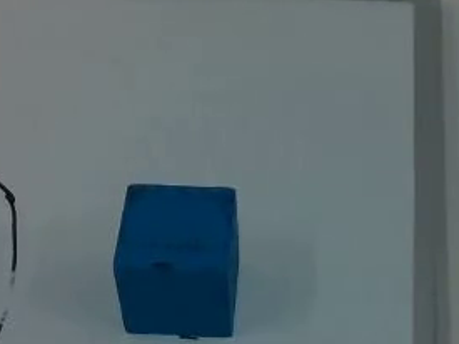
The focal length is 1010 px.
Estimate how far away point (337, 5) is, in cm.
62.7
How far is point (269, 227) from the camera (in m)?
0.51
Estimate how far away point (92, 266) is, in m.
0.49
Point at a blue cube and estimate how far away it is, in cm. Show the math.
Location: (177, 242)
Edge pixels: (173, 334), (179, 185)
Size in the image = sqrt((179 - 173)^2 + (334 - 185)^2) = 149 px
True size: about 6.7 cm
Depth = focal length * true size / size in the image = 1010 * 6.7 / 149 = 45.4 cm
